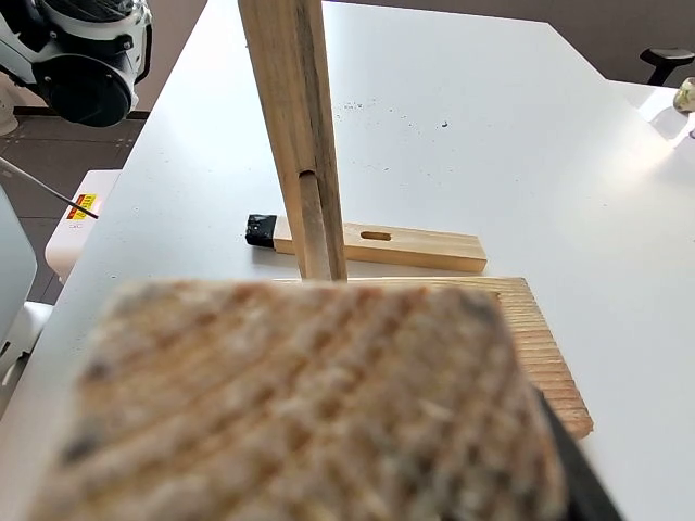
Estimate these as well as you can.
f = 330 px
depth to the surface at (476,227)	14.5 inches
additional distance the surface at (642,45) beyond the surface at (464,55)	24.7 inches
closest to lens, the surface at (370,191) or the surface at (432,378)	the surface at (432,378)
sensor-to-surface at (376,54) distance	23.6 inches
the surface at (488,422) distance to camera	2.3 inches
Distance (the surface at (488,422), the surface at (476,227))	13.5 inches
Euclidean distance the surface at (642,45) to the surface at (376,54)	54.6 inches
